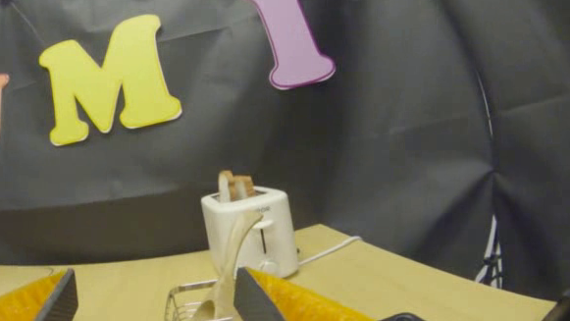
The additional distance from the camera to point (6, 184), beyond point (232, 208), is 4.8 in.
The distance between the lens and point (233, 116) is 27.3 in.
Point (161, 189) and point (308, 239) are 14.3 in apart.
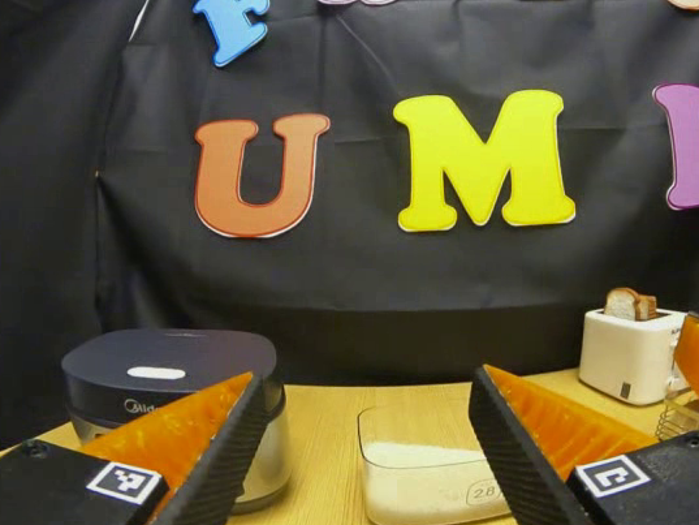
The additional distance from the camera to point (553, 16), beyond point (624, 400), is 5.5 in.
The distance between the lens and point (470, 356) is 29.8 in.
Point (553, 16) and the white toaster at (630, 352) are 30.0 in apart.
